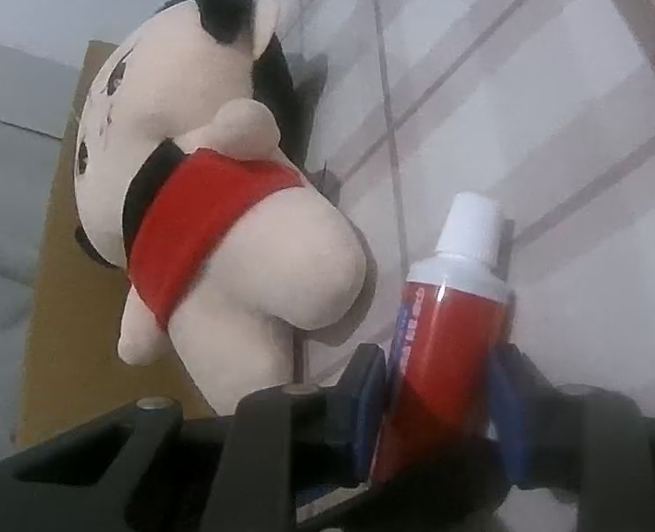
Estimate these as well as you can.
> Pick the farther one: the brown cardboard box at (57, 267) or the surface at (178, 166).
The brown cardboard box at (57, 267)
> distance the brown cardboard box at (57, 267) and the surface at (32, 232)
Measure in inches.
42.6 in
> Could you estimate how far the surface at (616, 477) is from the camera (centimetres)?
6.9 cm
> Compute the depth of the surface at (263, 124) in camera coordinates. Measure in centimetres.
24.8 cm
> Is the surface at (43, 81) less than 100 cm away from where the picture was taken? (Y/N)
N
